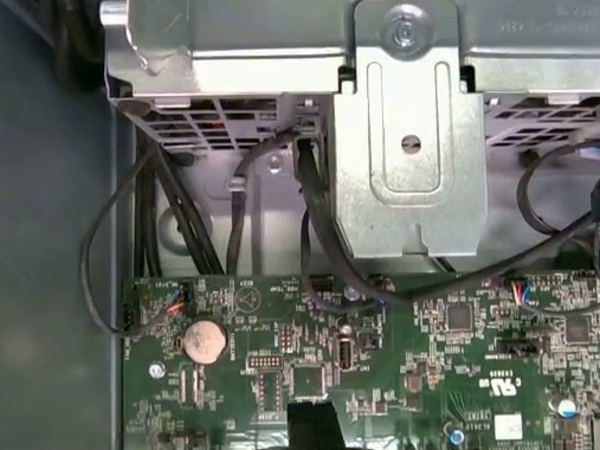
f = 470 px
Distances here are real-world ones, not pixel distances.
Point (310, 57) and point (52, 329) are 12.7 cm apart.
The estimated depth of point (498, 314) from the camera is 23.1 cm.
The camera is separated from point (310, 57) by 15.2 cm.
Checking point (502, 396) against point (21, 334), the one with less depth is point (21, 334).
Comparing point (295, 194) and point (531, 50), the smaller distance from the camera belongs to point (531, 50).
